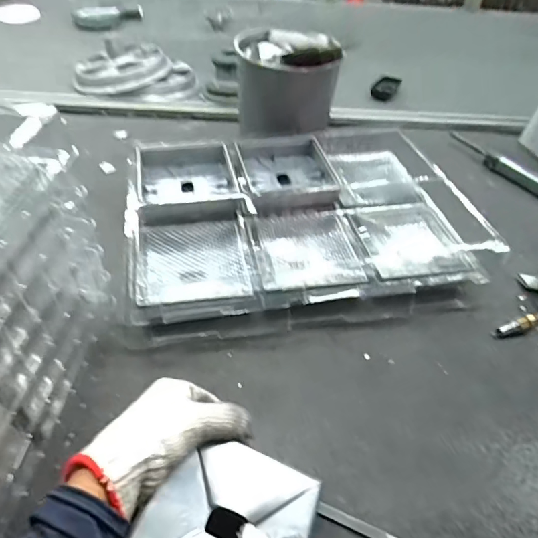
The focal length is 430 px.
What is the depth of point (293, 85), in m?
0.682
